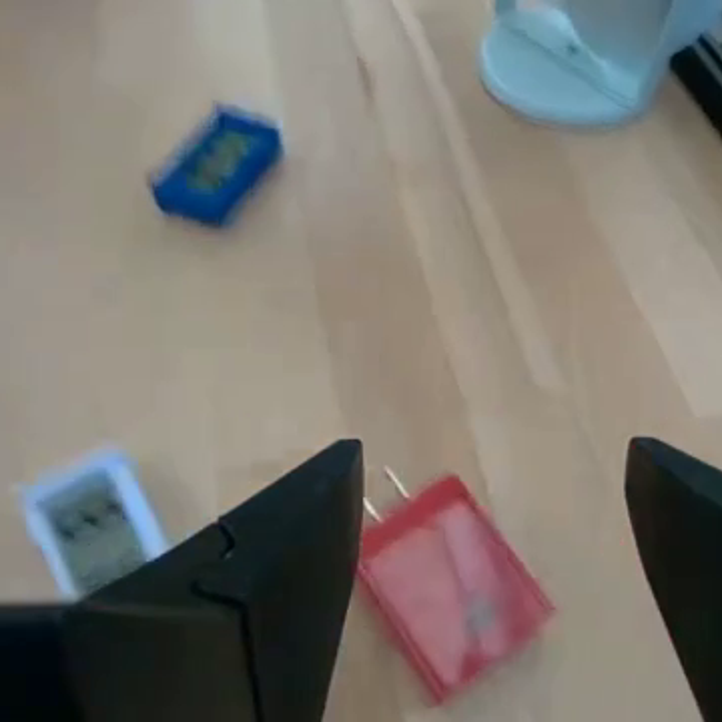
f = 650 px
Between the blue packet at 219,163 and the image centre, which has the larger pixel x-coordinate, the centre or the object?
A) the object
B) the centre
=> B
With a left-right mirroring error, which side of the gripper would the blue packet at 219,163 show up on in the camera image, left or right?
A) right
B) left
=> A
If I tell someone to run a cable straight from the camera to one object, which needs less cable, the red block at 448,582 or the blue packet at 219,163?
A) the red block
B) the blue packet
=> A
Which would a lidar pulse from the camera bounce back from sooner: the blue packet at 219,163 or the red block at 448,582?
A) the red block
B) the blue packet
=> A
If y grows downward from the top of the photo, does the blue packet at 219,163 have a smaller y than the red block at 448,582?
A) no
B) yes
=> B
